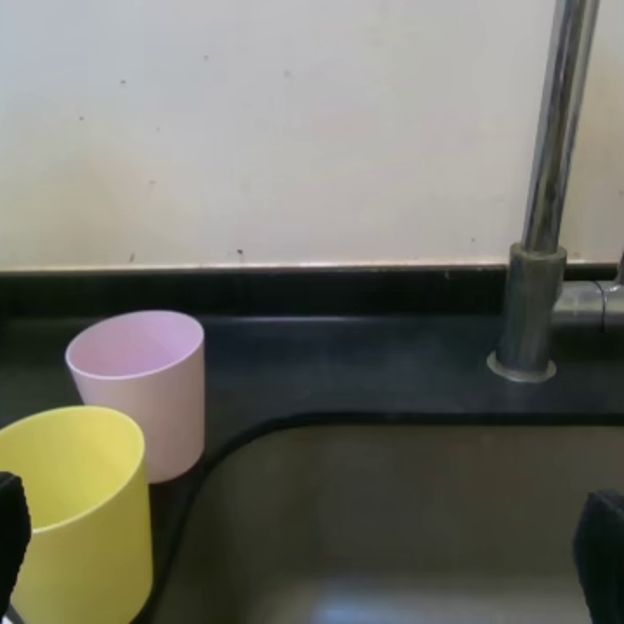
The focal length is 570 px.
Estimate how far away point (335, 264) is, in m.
0.492
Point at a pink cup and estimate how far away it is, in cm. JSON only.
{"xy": [134, 354], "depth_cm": 34.7}
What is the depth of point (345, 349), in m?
0.454
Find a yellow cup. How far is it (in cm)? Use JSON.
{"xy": [73, 448], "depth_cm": 26.4}
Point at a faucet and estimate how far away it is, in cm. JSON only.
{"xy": [546, 302], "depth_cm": 38.4}
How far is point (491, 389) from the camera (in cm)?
39.8
